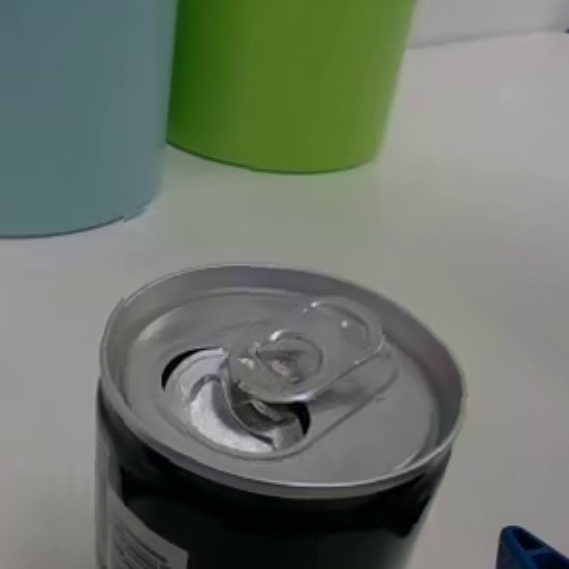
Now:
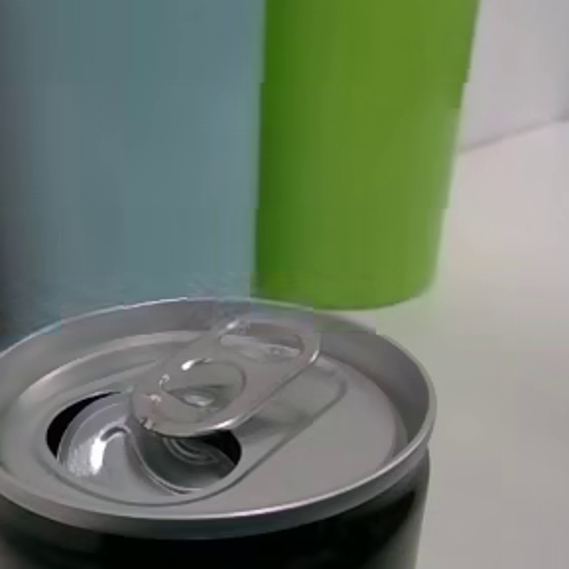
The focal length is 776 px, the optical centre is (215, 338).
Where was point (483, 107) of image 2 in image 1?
[468, 0]
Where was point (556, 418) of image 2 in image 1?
[475, 301]
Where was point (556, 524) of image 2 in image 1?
hidden
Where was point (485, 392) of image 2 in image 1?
[405, 269]
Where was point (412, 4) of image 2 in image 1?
out of view
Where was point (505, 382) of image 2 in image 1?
[428, 262]
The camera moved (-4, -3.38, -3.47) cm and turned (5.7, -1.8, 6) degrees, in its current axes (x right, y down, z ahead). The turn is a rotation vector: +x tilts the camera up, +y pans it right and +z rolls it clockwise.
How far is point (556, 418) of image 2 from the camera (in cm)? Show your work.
Same point in image 1: (475, 301)
Lens distortion: small
Corrected for the turn = (475, 301) rotated by (-5.7, 1.8, -6) degrees = (501, 350)
Parallax in y = 350 - 418 = -68 px
Pixels from centre = 350 - 338 = 12 px
Depth = (focal length × move down - pixels from centre × move ahead) / parallax = (776 × (-3.38) - 12 × (-3.47)) / (-68) = (-2622.88 - (-41.64)) / (-68) = -2581.24 / (-68) = 38.0 cm
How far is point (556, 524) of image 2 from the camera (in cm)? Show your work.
Same point in image 1: hidden, so can't triangulate
Depth by eye ≈ 30.7 cm
